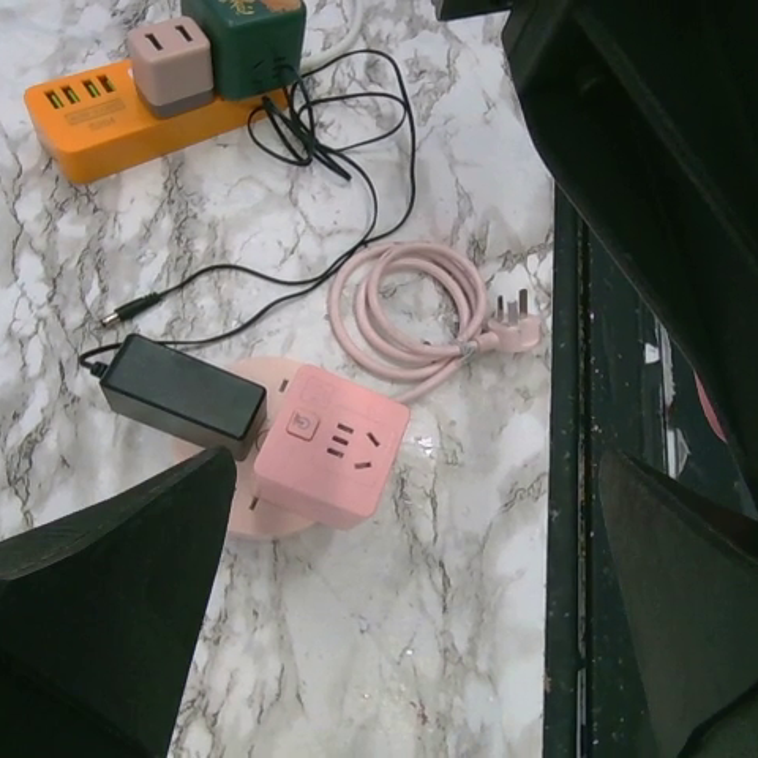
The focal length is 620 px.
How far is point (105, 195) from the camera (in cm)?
38.4
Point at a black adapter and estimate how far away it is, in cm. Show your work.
Location: (157, 386)
Endpoints: (109, 366), (260, 427)
Size in pixels = sqrt((260 - 109)^2 + (427 - 366)^2) = 163 px
True size ≈ 7.4 cm
Distance from the camera = focal length * true size / size in pixels = 620 * 7.4 / 163 = 28.1 cm
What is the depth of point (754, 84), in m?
0.070
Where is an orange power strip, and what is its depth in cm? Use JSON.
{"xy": [93, 122], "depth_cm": 36.3}
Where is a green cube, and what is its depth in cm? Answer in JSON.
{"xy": [255, 35], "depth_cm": 35.5}
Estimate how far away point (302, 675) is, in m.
0.335
